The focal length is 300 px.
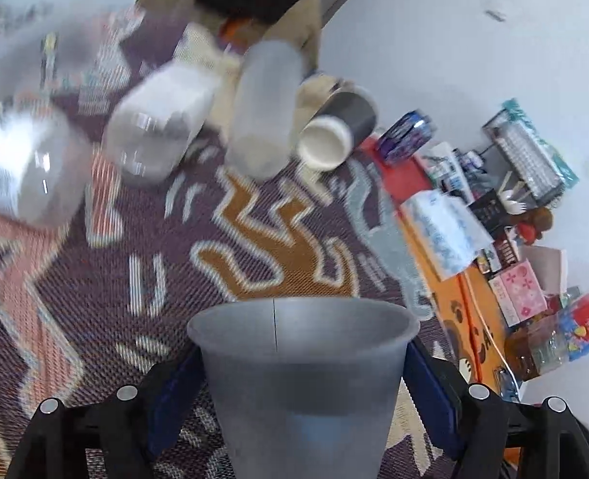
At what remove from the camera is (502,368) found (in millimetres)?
423

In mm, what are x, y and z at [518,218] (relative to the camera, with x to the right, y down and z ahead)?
(602, -66, 636)

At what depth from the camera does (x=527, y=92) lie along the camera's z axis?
25.60 inches

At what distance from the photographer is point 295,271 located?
0.254m

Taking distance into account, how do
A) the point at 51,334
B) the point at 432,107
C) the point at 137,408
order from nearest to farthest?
the point at 137,408 → the point at 51,334 → the point at 432,107

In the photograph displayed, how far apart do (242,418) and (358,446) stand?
0.038 metres

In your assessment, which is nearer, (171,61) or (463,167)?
(171,61)

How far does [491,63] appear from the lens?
29.04 inches

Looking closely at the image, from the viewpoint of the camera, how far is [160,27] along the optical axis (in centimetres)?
28.9

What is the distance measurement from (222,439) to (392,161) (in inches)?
20.23

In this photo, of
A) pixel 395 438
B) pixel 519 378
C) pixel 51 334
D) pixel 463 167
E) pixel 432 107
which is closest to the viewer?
pixel 51 334

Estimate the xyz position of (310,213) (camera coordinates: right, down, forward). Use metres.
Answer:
(0.017, -0.027, 0.309)

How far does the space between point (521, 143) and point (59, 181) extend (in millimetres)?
872

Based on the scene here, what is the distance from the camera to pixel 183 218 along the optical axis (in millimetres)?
216

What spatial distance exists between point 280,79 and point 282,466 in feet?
1.148

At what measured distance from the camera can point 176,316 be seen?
6.87 inches

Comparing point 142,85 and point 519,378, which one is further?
point 519,378

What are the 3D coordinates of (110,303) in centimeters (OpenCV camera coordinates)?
(-11.2, 3.7, 15.3)

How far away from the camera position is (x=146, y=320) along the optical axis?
0.161 m

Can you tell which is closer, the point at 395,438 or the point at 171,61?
the point at 395,438

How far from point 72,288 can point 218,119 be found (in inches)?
9.08

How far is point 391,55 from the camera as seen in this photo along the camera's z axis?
3.588 ft

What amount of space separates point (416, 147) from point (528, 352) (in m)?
0.468
